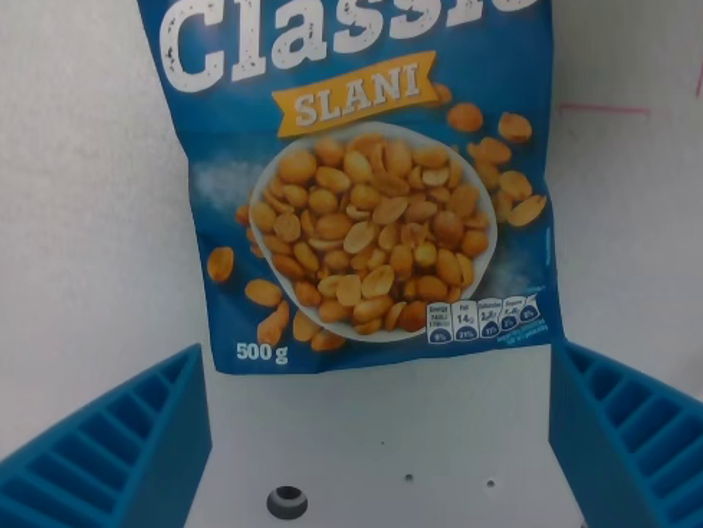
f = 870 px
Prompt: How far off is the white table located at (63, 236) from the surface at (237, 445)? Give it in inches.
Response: 4.5

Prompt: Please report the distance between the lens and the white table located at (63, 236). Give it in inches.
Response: 13.6

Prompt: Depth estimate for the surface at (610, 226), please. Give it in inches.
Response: 13.4

